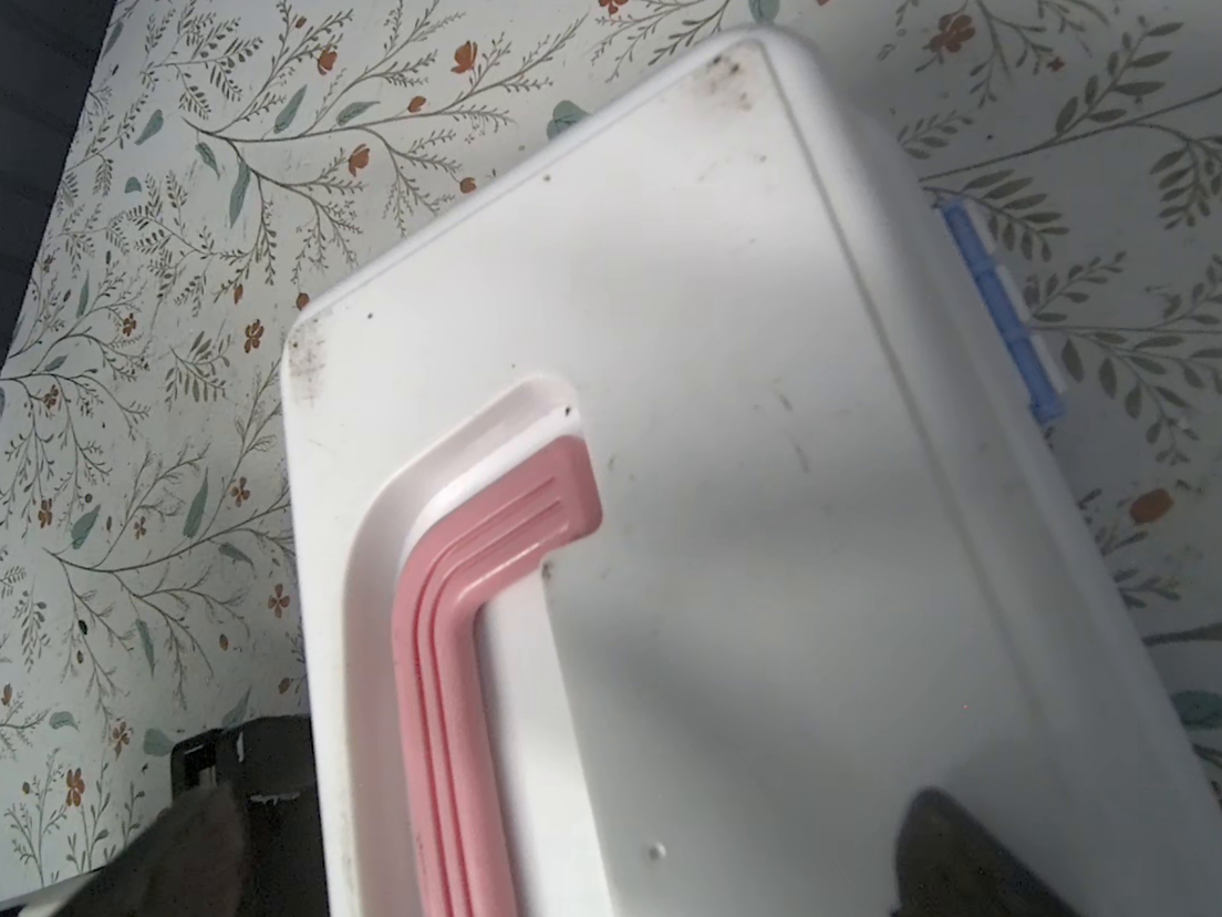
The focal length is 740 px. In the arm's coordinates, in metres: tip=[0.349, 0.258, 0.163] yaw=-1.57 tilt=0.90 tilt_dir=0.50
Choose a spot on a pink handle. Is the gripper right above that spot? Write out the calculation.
Pink handle: at (439, 682)
Going straight down, the gripper lands at: (641, 801)
Error right in the picture ~ -0.044 m
Error up in the picture ~ 0.015 m
Picture right, in the arm's axes = (cos(yaw), sin(yaw)) = (cos(-1.57), sin(-1.57)) = (0.001, -1.000)
Picture up, in the arm's axes = (-sin(yaw), cos(yaw)) = (1.000, 0.001)
Move = error right * picture right + error up * picture up = -0.044 * (0.001, -1.000) + 0.015 * (1.000, 0.001) = (0.015, 0.044) m
Goal = tip + move = (0.349, 0.258) + (0.015, 0.044) = (0.364, 0.302) m
Length of the move = sqrt(0.015**2 + 0.044**2) = 0.046 m
Lined up (within 0.02 m)? 0.046 >= 0.02, so no
